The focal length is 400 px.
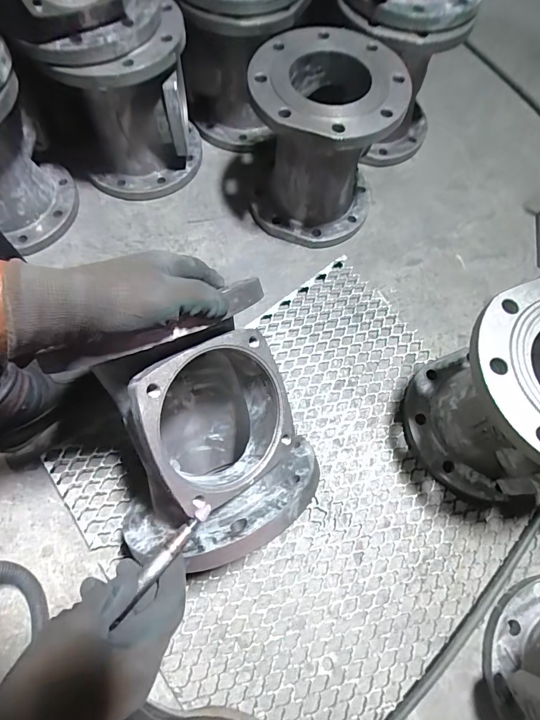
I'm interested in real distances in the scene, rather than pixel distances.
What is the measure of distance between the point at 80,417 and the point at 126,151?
0.498 m

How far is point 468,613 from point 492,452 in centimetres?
22.5

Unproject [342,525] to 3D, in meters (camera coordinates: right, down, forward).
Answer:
(0.109, 0.247, 0.596)

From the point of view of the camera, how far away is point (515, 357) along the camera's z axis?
1.428 feet

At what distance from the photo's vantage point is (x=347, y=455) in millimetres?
636

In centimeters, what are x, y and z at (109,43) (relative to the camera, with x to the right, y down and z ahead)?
(-23.2, -45.6, 57.5)

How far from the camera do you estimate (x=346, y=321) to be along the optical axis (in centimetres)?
72.4

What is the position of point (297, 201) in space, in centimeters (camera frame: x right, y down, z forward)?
(5.1, -29.6, 74.3)

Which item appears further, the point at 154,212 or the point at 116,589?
the point at 154,212

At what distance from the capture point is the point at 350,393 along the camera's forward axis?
677mm

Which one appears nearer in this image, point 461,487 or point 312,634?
point 312,634

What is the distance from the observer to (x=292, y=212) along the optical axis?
773 millimetres

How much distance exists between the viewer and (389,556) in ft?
1.910

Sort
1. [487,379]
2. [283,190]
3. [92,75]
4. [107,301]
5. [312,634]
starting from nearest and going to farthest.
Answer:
[107,301] < [487,379] < [312,634] < [92,75] < [283,190]

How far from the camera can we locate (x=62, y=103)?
64.1 cm

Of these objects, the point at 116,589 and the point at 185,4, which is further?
the point at 185,4

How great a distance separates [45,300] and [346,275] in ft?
1.866

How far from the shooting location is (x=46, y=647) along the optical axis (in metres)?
0.265

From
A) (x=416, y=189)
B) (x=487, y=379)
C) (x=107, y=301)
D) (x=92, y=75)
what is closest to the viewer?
(x=107, y=301)

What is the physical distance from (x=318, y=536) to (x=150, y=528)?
10.15 inches

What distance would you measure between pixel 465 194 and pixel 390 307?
346 mm

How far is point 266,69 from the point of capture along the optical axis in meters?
0.596

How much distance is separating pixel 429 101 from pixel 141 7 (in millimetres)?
631
